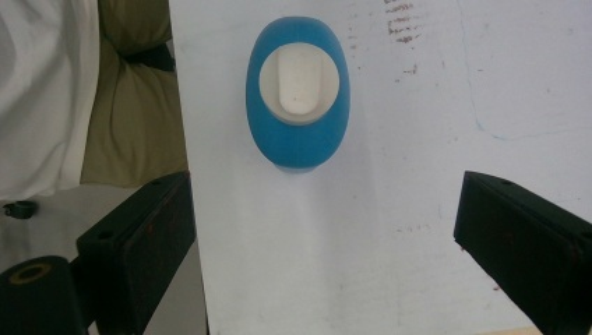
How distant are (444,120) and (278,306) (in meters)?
0.258

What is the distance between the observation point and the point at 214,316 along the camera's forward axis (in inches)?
12.24

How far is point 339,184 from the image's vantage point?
0.314 m

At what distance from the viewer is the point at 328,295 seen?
0.312 meters

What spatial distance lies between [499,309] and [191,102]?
1.261 ft

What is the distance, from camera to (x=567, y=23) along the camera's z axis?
31.7 cm

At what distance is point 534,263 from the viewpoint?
69 millimetres

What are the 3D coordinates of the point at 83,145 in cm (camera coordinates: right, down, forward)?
(-27.4, -2.7, 38.8)

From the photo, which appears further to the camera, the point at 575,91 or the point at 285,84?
the point at 575,91

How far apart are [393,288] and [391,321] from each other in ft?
0.114

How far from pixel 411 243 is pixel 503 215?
0.254 meters

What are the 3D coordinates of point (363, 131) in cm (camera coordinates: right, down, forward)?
(7.0, -3.6, 31.5)

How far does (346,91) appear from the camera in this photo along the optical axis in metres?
0.154

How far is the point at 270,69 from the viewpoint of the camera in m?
0.121

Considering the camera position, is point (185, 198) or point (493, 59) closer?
point (185, 198)

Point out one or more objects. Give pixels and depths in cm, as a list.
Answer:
- bottle (296,91): 11.4 cm

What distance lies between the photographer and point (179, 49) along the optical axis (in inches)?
12.37

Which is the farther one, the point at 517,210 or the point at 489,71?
the point at 489,71
